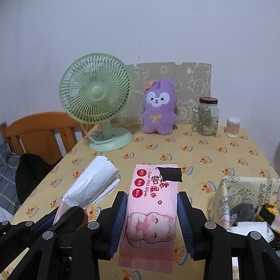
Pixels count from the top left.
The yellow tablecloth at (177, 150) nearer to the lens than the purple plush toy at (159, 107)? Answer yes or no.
Yes

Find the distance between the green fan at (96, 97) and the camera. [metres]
0.414 metres

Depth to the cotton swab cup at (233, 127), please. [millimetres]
523 millimetres

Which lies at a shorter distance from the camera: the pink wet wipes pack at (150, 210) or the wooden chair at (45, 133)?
The pink wet wipes pack

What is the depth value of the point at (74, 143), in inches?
32.9 inches

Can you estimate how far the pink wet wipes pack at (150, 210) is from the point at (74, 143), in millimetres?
825 millimetres

